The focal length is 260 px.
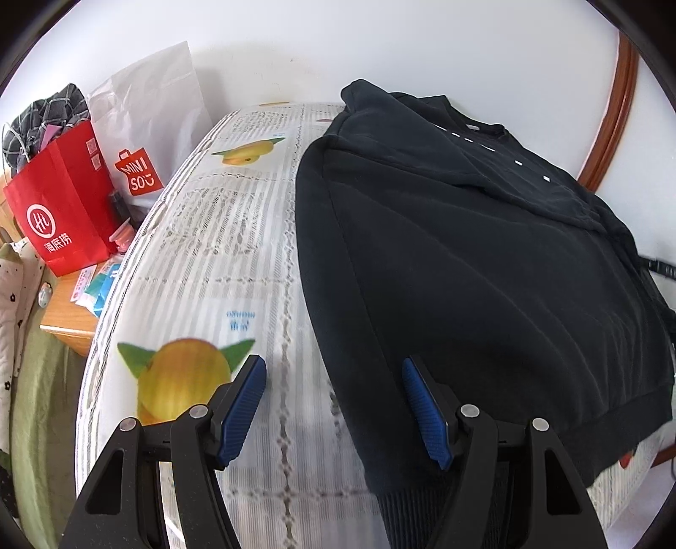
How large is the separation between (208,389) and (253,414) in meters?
0.033

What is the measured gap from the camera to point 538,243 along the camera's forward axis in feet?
0.601

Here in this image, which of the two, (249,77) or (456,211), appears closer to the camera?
(456,211)

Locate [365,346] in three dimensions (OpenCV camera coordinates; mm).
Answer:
(15, 25, 116)

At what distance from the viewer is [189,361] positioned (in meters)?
0.118

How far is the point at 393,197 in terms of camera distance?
0.636 feet

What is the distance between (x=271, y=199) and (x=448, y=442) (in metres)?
0.199

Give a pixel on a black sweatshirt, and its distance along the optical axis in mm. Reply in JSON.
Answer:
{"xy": [486, 262], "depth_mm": 164}

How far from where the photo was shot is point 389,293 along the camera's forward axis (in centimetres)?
14.0

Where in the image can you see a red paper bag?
(59,203)

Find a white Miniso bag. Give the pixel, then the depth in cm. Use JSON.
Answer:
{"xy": [144, 127], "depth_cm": 26.6}

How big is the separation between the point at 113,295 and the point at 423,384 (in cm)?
20.0

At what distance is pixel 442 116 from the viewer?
36.4cm

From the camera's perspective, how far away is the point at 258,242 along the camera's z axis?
17.0 centimetres

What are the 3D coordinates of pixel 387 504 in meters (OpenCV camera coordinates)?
(0.022, 0.086, 0.078)

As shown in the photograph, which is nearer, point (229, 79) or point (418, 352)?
point (418, 352)

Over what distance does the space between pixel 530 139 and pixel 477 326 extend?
0.637m

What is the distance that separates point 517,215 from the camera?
0.676 ft

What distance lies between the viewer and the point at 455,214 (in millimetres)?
189
